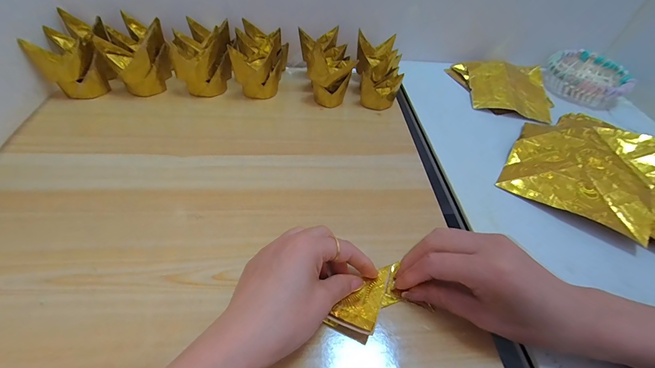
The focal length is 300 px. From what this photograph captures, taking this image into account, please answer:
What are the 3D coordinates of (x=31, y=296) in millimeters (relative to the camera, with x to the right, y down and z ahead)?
(-223, 85, 223)

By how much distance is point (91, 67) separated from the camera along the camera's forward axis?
0.36m

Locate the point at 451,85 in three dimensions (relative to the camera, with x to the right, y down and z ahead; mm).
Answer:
(199, -158, 473)

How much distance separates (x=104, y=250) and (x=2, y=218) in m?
0.10

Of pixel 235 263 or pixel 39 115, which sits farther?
pixel 39 115

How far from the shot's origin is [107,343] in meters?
0.21

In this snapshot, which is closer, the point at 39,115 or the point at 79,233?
the point at 79,233

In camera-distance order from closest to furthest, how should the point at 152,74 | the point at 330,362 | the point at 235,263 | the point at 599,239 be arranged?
the point at 330,362
the point at 235,263
the point at 599,239
the point at 152,74

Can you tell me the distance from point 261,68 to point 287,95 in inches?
2.20

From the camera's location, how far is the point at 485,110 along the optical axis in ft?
1.40

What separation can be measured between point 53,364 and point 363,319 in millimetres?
212

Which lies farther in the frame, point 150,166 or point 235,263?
point 150,166

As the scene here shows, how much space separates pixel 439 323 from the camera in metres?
0.23

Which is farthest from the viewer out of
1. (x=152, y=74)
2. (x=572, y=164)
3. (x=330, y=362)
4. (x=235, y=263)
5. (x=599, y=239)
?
(x=152, y=74)

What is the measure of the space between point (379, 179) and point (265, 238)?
141 mm

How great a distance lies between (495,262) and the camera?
0.624ft

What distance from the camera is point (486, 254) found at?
0.653ft

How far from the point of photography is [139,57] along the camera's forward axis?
36.5 cm

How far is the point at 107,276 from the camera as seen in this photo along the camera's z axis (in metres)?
0.24

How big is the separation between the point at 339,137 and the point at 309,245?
0.20 meters

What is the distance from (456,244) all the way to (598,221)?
18.8 cm

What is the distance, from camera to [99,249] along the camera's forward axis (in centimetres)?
25.1

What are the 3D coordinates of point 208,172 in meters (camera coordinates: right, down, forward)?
(-0.127, -0.012, 0.315)
